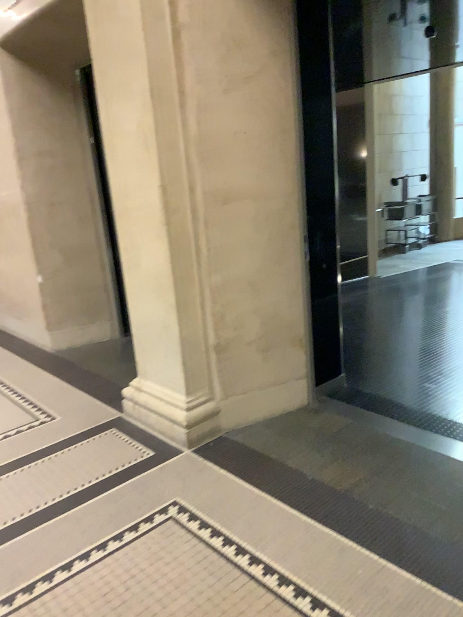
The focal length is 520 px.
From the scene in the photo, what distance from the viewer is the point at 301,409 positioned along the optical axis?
3297mm

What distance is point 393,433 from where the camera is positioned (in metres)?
2.91

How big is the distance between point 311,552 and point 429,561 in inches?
17.6

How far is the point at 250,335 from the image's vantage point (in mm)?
3098

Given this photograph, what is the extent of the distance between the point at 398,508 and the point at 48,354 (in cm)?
355

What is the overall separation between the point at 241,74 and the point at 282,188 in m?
0.65

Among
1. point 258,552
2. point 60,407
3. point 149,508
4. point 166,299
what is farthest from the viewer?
point 60,407

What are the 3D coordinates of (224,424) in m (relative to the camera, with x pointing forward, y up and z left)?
(3.12, -0.74, 0.04)

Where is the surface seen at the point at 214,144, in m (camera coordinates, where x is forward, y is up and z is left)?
(2.79, 0.85, 0.09)

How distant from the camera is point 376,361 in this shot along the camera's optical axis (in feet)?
12.2

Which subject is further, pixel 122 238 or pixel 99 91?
pixel 122 238

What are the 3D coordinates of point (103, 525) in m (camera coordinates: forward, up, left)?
(2.34, -1.02, 0.58)

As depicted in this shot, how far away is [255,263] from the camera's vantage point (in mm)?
3021

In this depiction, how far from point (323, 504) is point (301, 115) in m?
2.09

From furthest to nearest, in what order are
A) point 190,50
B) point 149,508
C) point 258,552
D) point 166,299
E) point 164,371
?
point 164,371
point 166,299
point 190,50
point 149,508
point 258,552

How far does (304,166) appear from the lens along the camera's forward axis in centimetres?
304

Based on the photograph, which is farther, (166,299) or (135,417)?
(135,417)

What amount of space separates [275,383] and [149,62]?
1958mm

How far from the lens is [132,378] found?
13.0ft

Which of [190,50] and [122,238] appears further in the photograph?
[122,238]

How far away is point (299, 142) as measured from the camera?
9.81 ft

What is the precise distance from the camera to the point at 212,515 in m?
2.34

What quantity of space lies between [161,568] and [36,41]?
3.98m
